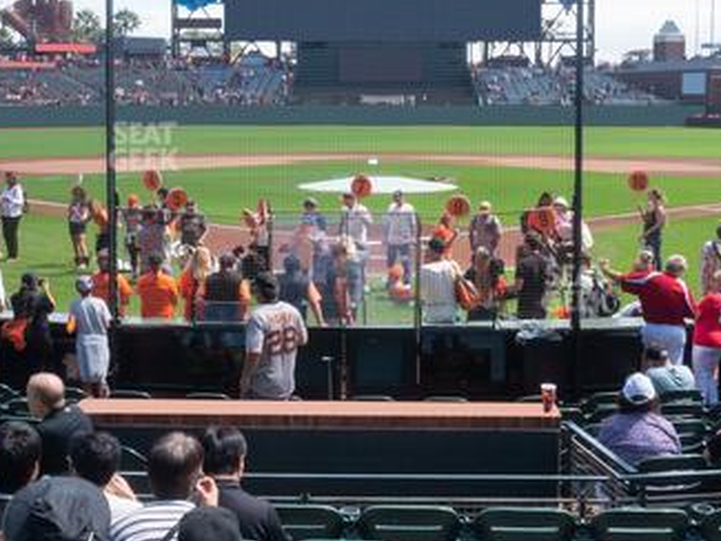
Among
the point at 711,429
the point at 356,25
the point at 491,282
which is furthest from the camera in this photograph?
the point at 356,25

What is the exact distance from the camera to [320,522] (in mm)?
6833

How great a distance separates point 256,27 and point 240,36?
0.99 metres

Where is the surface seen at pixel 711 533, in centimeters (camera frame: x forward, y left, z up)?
(677, -179, -134)

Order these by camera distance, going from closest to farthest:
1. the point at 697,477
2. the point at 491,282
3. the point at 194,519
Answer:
the point at 194,519, the point at 697,477, the point at 491,282

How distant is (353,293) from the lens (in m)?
13.6

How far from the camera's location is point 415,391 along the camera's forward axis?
43.0 ft

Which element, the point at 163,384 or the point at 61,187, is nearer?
the point at 163,384

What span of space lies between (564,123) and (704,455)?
59240 mm

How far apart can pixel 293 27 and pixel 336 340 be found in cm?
5937

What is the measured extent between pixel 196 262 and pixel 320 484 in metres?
5.81

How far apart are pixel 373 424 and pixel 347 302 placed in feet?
14.5

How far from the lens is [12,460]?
4924mm

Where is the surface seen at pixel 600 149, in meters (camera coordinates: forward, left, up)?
(59.96, -11.01, 5.56)

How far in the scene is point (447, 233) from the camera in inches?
617

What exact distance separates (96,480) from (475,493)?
4820 millimetres

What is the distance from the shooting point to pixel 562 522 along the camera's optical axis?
6898 millimetres

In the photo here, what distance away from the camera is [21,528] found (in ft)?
13.1

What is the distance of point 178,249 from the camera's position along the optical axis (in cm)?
1960

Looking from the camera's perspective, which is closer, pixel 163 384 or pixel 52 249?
pixel 163 384

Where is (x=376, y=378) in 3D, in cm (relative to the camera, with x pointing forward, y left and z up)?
(1319, -16, -107)

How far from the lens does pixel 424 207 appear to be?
32.3m

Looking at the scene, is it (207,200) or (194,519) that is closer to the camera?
(194,519)
